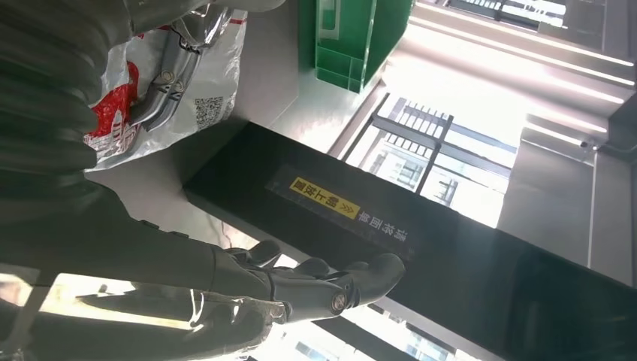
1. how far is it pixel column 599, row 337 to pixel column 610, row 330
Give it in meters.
roughly 0.013 meters
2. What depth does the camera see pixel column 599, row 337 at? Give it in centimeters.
roughly 27.7 centimeters
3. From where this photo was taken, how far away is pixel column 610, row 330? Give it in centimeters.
roughly 28.0 centimeters
